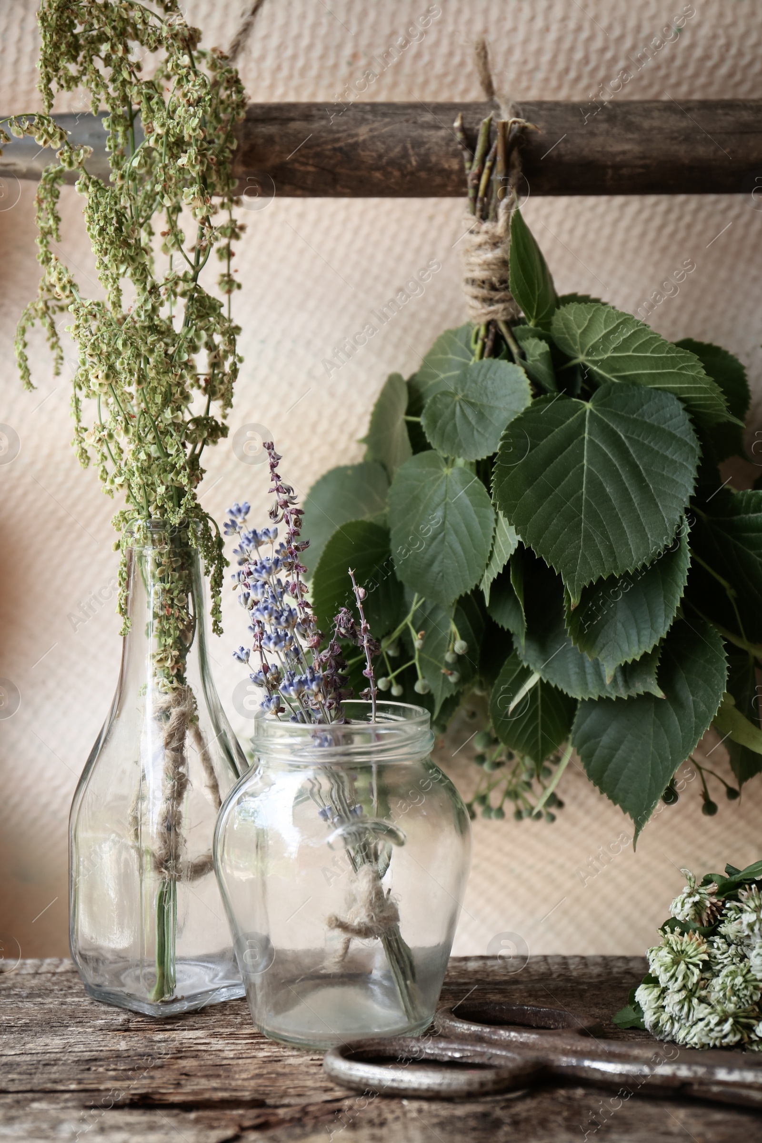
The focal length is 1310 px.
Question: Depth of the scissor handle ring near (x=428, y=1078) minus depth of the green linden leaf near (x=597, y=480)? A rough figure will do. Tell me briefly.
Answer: Looks like -4 in.

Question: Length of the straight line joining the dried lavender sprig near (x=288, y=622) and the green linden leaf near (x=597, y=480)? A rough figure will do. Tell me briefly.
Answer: Around 5 in.

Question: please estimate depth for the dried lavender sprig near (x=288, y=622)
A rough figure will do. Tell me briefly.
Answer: Estimated at 19 in.

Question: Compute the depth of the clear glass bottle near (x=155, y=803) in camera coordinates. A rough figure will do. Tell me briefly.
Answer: Approximately 20 in.

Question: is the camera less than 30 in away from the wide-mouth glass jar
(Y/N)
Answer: Y

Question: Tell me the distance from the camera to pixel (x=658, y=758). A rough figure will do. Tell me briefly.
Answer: Roughly 21 in.

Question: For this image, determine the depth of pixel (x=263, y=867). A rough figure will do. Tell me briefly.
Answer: 19 in.

